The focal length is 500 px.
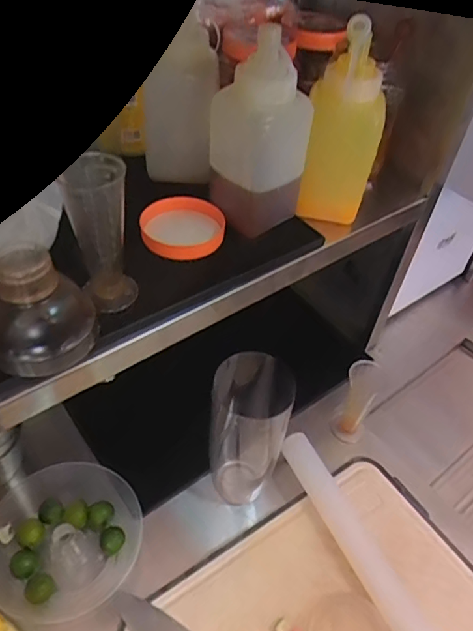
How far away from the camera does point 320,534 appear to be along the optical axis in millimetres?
602

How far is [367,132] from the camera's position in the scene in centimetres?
48.8

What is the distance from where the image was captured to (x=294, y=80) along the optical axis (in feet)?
1.42

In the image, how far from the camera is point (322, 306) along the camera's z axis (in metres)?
0.86

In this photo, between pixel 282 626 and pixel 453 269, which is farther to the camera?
pixel 453 269

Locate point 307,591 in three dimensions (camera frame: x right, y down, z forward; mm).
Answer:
(78, 306, 556)

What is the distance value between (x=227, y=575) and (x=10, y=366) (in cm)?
34.5

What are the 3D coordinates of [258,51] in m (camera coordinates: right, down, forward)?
(0.019, -0.227, 0.431)

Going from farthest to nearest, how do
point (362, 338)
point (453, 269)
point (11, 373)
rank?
point (453, 269) > point (362, 338) > point (11, 373)

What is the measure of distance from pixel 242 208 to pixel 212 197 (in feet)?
0.14

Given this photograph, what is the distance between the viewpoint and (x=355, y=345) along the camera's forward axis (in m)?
0.85

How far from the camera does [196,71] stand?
51.1 cm

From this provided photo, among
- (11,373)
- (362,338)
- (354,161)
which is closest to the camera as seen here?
(11,373)

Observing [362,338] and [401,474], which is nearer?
[401,474]

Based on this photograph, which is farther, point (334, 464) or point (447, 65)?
point (334, 464)

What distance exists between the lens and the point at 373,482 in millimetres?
652

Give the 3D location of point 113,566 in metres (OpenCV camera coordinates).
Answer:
(-0.144, 0.293, 0.587)

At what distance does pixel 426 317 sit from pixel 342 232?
0.43m

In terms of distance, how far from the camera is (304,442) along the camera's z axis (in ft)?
2.14

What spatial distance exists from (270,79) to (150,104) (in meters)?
0.17

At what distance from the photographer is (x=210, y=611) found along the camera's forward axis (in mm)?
531

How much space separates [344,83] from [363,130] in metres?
0.05

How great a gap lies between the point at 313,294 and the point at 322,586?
450 millimetres
